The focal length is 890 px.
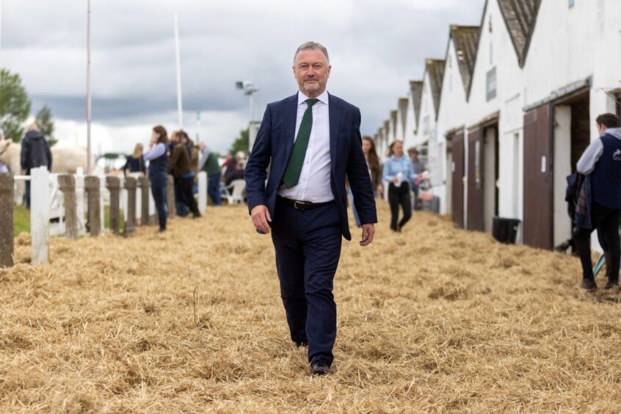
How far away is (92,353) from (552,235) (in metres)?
9.88

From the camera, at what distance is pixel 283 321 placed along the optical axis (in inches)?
270

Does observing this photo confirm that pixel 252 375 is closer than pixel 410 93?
Yes

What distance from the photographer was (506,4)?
59.8 feet

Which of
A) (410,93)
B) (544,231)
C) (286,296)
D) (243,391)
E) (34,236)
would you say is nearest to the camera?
(243,391)

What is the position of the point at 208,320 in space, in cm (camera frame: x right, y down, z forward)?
(-78, 87, 679)

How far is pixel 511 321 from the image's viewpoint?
282 inches

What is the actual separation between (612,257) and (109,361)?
5.59m

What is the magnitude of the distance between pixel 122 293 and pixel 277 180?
10.7 ft

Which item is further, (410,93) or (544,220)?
(410,93)

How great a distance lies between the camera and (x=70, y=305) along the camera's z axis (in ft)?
24.0

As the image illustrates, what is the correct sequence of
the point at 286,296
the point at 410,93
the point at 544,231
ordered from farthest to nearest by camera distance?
the point at 410,93 → the point at 544,231 → the point at 286,296

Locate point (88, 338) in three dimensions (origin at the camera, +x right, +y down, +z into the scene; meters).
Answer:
(-1.49, 0.88, 5.95)

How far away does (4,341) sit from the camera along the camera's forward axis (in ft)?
18.9

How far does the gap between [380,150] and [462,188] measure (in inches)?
1723

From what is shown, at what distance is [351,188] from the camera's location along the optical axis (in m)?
5.59

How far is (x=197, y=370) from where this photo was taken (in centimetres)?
511

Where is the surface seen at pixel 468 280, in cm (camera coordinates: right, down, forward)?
(170, 79, 955)

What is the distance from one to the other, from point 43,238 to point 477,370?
6004 millimetres

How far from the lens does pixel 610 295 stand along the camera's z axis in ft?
28.0

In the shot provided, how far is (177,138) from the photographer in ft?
63.3

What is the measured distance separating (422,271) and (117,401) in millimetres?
6357
